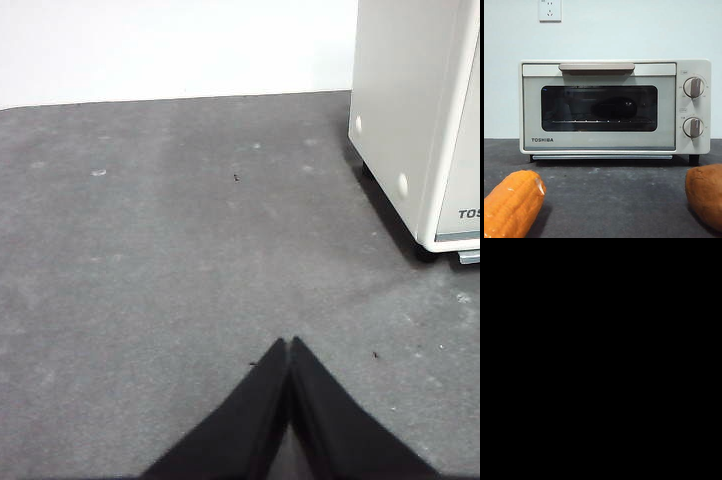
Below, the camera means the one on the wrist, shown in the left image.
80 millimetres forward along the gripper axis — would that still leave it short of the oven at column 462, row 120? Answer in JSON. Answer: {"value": true}
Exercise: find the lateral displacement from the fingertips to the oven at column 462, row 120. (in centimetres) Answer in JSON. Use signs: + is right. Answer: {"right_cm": 10.0}
